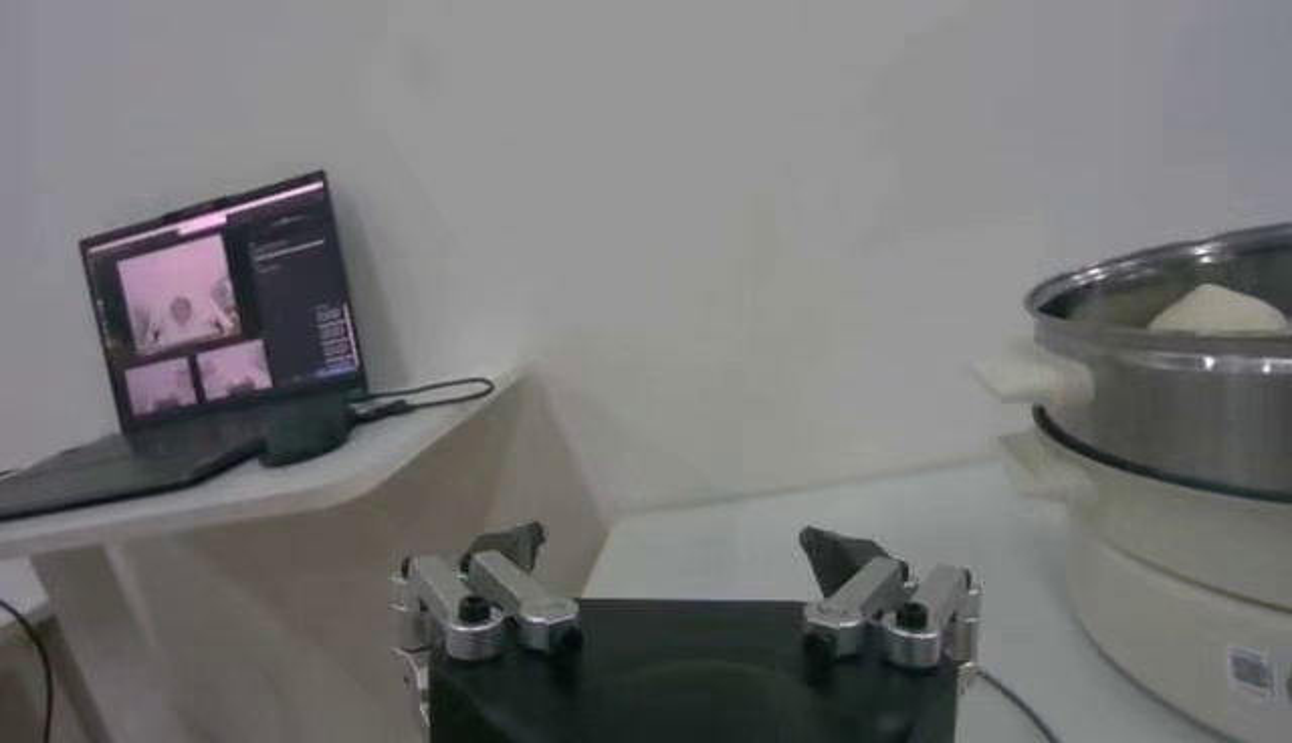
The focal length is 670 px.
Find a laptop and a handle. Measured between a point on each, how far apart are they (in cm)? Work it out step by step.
Laptop: at (217, 279), depth ≈ 76.8 cm
Handle: at (1034, 378), depth ≈ 35.8 cm
Difference in the image plane ≈ 72.2 cm
Depth difference = 76.8 - 35.8 = 41.0 cm
Straight-line distance = √(difference in the image plane² + depth difference²) = √(72.2² + 41.0²) = 83.0 cm
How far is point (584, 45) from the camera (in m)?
0.680
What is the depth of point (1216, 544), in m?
0.306
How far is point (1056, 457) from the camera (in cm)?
38.2
